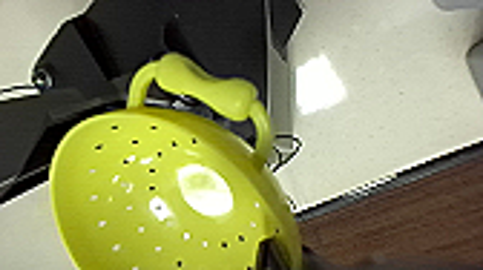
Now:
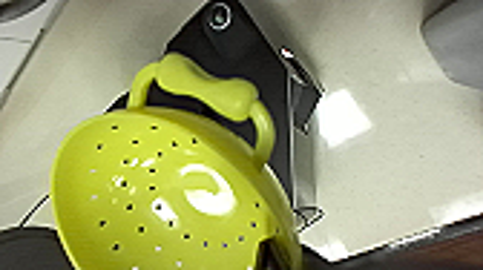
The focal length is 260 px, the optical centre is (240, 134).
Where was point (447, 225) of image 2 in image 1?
[419, 165]
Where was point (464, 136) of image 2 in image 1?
[445, 70]
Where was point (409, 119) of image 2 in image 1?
[391, 52]
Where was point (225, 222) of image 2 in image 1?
moved
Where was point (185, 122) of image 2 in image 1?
moved
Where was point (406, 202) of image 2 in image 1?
[382, 143]
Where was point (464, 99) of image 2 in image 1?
[448, 29]
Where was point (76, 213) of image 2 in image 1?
moved
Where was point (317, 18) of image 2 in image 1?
out of view
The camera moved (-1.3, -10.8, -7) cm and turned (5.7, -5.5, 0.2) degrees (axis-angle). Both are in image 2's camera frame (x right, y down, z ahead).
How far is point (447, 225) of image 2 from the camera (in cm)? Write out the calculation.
Same point in image 1: (419, 165)
Lens distortion: small
Without the rotation = (419, 165) rotated by (-5.7, 5.5, -0.2) degrees = (462, 194)
Shift in y = 194 - 225 = -31 px
Pixels from centre = 194 - 134 = 60 px
Depth = (focal length * move down - pixels from centre * move ahead) / shift = (260 * (-10.8) - 60 * (-7)) / (-31) = (-2808 - (-420)) / (-31) = -2388 / (-31) = 77.0 cm
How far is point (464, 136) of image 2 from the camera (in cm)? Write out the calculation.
Same point in image 1: (445, 70)
Lens distortion: small
Without the rotation = (445, 70) rotated by (-5.7, 5.5, -0.2) degrees = (484, 92)
Shift in y = 92 - 136 = -44 px
Pixels from centre = 92 - 134 = -42 px
Depth = (focal length * move down - pixels from centre * move ahead) / shift = (260 * (-10.8) - (-42) * (-7)) / (-44) = (-2808 - 294) / (-44) = -3102 / (-44) = 70.5 cm
